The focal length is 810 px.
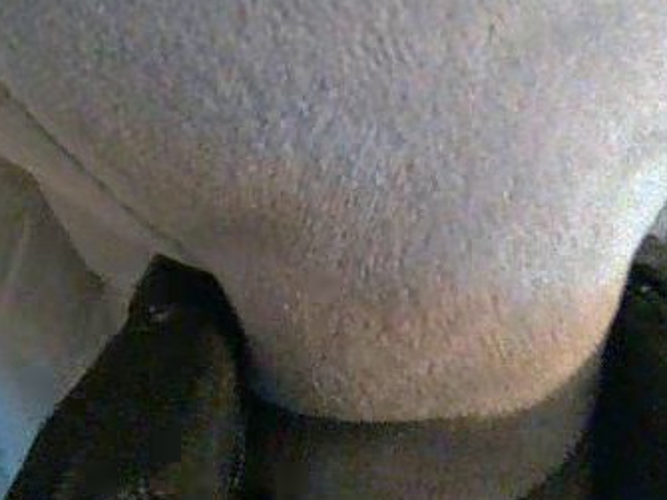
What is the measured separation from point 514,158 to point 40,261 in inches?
3.19

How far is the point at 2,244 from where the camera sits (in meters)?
0.119

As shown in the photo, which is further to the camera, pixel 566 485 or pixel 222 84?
pixel 566 485

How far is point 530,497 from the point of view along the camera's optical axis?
7.8 cm

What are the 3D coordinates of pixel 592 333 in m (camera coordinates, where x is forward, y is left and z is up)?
(0.070, -0.022, -0.007)

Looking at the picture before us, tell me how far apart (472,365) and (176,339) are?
0.079 ft

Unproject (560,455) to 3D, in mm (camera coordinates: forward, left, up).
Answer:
(77, -21, -19)

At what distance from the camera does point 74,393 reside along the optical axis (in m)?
0.067

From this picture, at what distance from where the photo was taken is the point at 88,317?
0.118 meters

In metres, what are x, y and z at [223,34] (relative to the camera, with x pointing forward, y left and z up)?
(0.055, 0.007, 0.015)

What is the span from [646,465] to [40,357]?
8.6 cm

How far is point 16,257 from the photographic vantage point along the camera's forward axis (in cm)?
11.9

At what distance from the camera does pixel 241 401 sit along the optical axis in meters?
0.078

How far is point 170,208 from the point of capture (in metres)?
0.064

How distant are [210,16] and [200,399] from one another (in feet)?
0.093

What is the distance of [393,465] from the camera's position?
0.075 metres

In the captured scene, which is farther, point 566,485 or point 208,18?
point 566,485

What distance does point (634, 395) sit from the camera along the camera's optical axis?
0.236 feet
